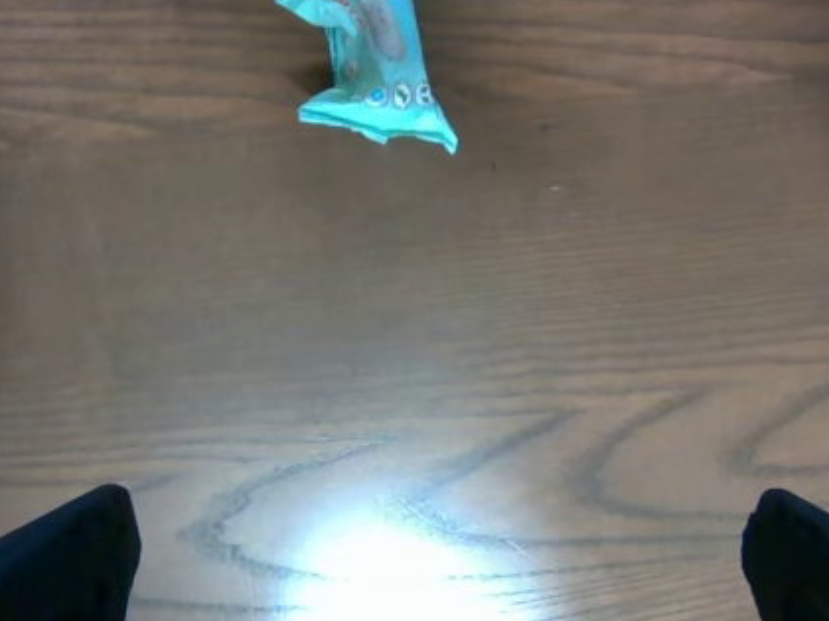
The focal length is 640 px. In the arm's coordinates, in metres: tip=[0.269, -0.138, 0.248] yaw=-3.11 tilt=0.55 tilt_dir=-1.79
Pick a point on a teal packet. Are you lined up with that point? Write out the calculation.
Teal packet: at (368, 52)
Going straight down, the gripper lands at: (362, 394)
Offset right in the image ≈ -0.003 m
Offset up in the image ≈ 0.171 m
Image right, in the arm's axes = (cos(yaw), sin(yaw)) = (cos(-3.11), sin(-3.11)) = (-1.000, -0.032)
Image up, in the arm's axes = (-sin(yaw), cos(yaw)) = (0.032, -1.000)
Move = offset right * image right + offset up * image up = -0.003 * (-1.000, -0.032) + 0.171 * (0.032, -1.000) = (0.008, -0.171) m
New position = tip + move = (0.269, -0.138) + (0.008, -0.171) = (0.277, -0.309) m
Distance to move = sqrt(0.008^2 + (-0.171)^2) = 0.171 m
Lined up (within 0.02 m)? 0.171 >= 0.02, so no
